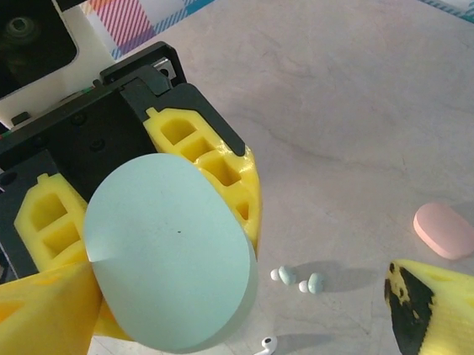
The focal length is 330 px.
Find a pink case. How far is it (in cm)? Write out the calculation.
Location: (445, 230)
Edges: (429, 246), (460, 215)
Apparent span = √((460 − 429)² + (246 − 215)²) = 44 px
True span ≈ 4.4 cm
Depth = focal length × true span / apparent span = 330 × 4.4 / 44 = 33.0 cm
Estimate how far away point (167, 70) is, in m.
0.152
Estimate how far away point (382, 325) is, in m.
0.317
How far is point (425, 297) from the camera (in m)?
0.074
